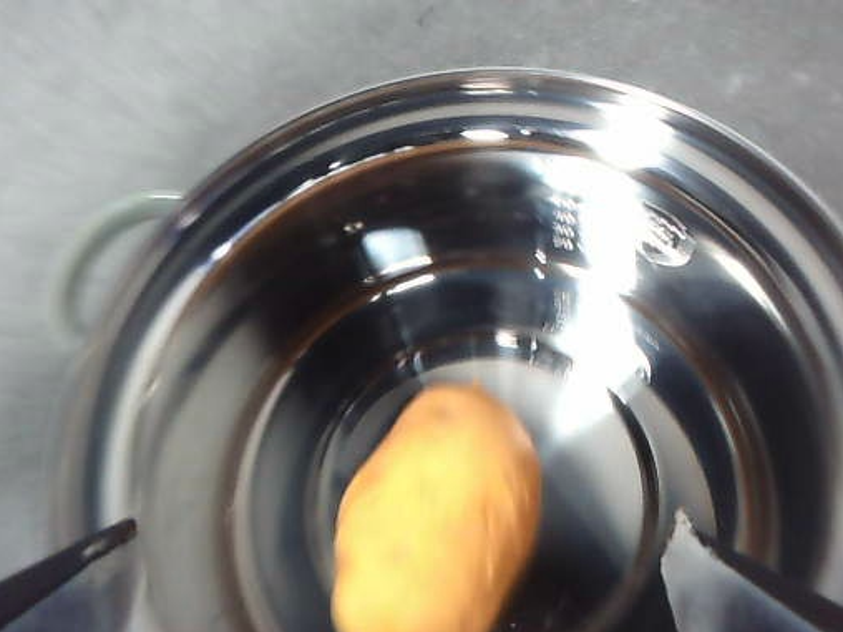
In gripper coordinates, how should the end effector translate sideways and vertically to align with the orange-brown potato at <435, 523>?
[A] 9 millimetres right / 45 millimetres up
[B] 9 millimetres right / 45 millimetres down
[B]
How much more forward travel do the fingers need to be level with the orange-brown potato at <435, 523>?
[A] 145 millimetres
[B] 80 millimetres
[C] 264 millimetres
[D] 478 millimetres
[B]
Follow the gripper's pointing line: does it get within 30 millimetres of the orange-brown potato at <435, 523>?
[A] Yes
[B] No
[B]
